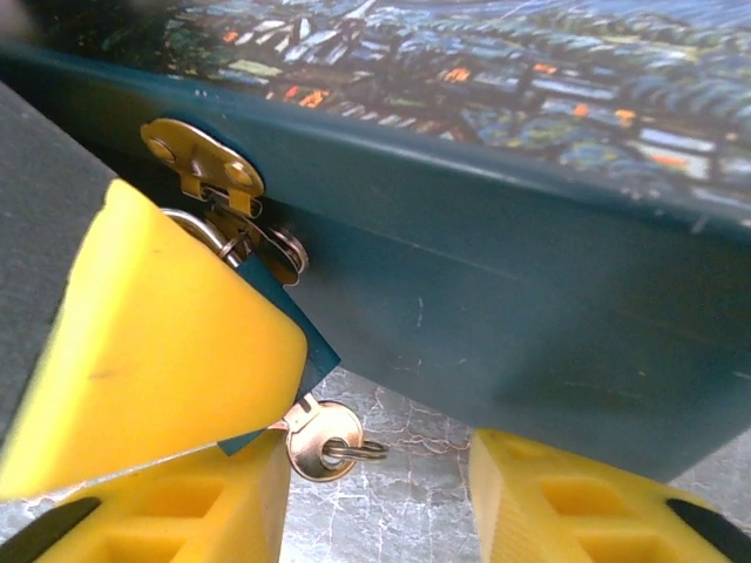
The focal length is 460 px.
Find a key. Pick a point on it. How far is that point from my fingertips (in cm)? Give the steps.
Where the fingertips would meet: at (382, 450), depth ≈ 9.3 cm
Key: at (319, 438), depth ≈ 8.7 cm
Ahead = object depth − fingertip depth = 8.7 − 9.3 = -0.6 cm
Right of the fingertips ≈ -1.2 cm
Down from the fingertips ≈ -0.5 cm
Distance = √(ahead² + right² + down²) = √((-0.6)² + (-1.2)² + (-0.5)²) = 1.4 cm
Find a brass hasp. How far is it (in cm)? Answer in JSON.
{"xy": [201, 158], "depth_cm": 7.2}
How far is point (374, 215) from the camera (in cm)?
6.6
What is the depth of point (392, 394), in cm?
16.5
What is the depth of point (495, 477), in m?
0.074
